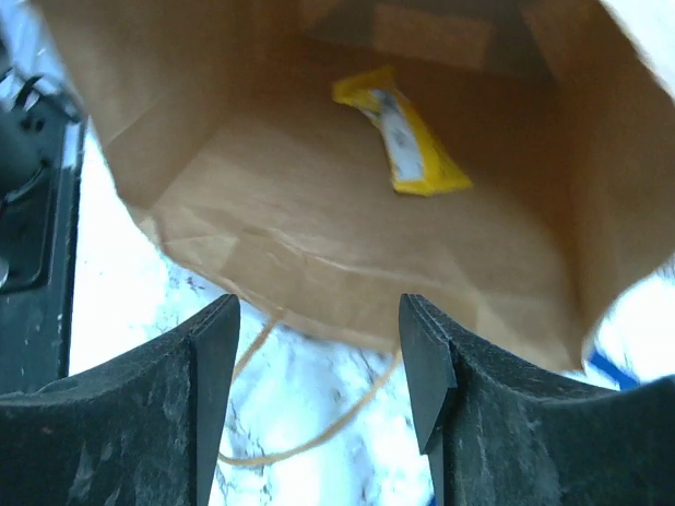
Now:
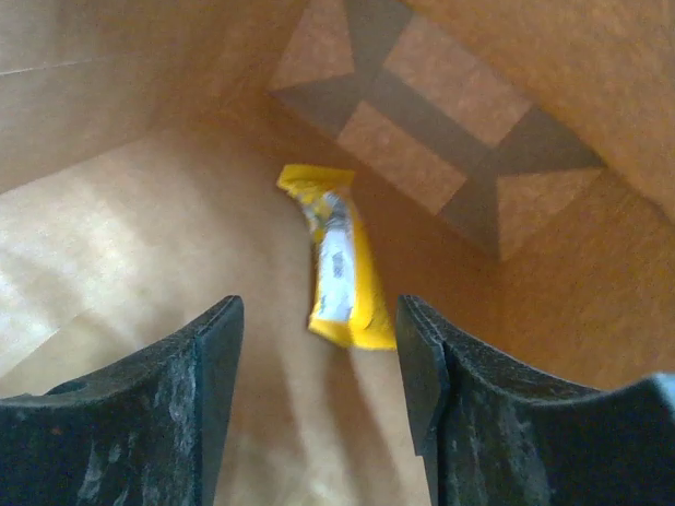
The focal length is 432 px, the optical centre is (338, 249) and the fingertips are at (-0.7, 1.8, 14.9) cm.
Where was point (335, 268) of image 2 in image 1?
[399, 143]
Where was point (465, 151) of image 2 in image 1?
[484, 2]
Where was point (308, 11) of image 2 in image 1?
out of view
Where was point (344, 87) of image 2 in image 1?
[359, 0]
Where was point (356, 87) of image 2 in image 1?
out of view
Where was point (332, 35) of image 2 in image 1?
out of view
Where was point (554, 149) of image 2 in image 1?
out of view
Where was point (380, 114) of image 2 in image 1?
[396, 7]
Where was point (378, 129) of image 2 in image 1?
[400, 20]
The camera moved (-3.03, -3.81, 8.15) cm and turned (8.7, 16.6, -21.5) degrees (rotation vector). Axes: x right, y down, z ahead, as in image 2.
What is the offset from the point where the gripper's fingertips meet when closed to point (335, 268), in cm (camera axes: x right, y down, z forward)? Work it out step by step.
In image 1: (399, 143)
Lens distortion: small
Without the rotation = (399, 143) rotated by (-8.7, -16.6, 21.5) degrees = (297, 216)
Parallax in y = 216 - 268 = -52 px
Pixels from centre = 216 - 249 = -33 px
Depth = (focal length * move down - pixels from centre * move ahead) / parallax = (432 * (-3.81) - (-33) * 8.15) / (-52) = (-1645.92 - (-268.95)) / (-52) = -1376.97 / (-52) = 26.5 cm
Right of the camera = (x - centre x) * depth / focal length = (335 - 338) * 26.5 / 432 = -0.2 cm
Down from the camera = (y - centre y) * depth / focal length = (268 - 249) * 26.5 / 432 = 1.2 cm
Offset = (right, down, depth) - fingertips = (-0.2, 1.2, 26.5) - (-0.7, 1.8, 14.9) = (0.5, -0.6, 11.6) cm
Between the fingers? no
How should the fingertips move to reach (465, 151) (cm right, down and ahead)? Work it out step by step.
In image 1: (484, 2)
Lens distortion: small
Without the rotation = (484, 2) rotated by (-8.7, -16.6, 21.5) degrees = (409, 134)
Parallax in x = 409 - 465 = -56 px
Pixels from centre = 409 - 338 = 71 px
Depth = (focal length * move right - pixels from centre * move ahead) / parallax = (432 * (-3.03) - 71 * 8.15) / (-56) = (-1308.96 - 578.65) / (-56) = -1887.61 / (-56) = 33.7 cm
Right of the camera = (x - centre x) * depth / focal length = (465 - 338) * 33.7 / 432 = 9.9 cm
Down from the camera = (y - centre y) * depth / focal length = (151 - 249) * 33.7 / 432 = -7.6 cm
Offset = (right, down, depth) - fingertips = (9.9, -7.6, 33.7) - (-0.7, 1.8, 14.9) = (10.6, -9.4, 18.8) cm
Between the fingers? no
